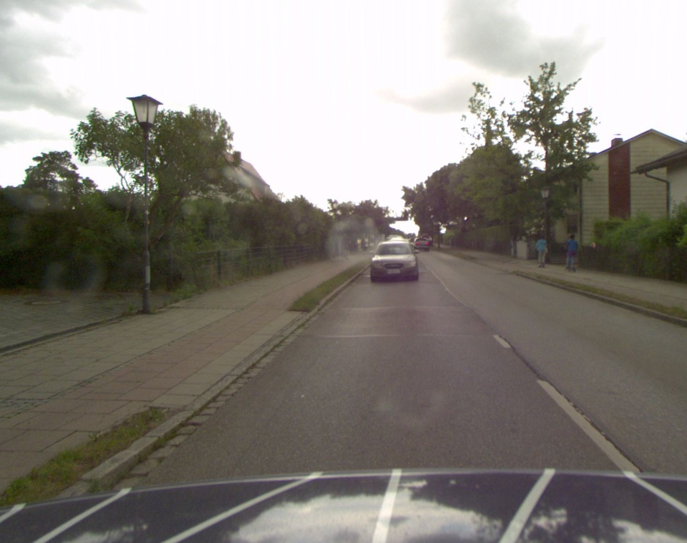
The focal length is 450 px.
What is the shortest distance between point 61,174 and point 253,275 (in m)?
40.8

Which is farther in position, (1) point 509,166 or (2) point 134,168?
(1) point 509,166

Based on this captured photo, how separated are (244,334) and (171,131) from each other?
6.54m

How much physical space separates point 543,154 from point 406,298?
24.2 metres

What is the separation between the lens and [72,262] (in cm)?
1263

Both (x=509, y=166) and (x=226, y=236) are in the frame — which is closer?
(x=226, y=236)

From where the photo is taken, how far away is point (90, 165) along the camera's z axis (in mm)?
12333

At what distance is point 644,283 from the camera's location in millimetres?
12977

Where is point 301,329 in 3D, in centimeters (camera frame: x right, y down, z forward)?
(-70, 105, 856)

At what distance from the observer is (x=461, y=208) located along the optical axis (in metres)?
55.2

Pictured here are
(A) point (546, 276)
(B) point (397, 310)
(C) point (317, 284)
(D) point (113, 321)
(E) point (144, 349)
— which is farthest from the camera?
(A) point (546, 276)

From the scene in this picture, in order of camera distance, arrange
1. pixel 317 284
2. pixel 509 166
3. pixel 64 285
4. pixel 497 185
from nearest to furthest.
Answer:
pixel 64 285 → pixel 317 284 → pixel 497 185 → pixel 509 166

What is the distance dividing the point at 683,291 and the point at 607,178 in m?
21.5

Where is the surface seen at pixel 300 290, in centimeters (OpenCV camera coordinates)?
(-117, 54, 1373)

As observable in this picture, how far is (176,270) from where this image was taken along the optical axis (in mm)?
12542

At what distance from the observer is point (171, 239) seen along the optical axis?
13.5m

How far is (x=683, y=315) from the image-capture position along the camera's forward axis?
7.94 meters

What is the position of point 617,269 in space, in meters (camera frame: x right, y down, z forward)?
(10.12, -0.07, 15.46)

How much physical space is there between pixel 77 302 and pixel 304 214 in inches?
638

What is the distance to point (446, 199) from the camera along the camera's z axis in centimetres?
6009

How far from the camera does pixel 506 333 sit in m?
7.62

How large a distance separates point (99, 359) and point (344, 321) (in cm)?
427

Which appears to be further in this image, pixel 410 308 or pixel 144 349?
pixel 410 308
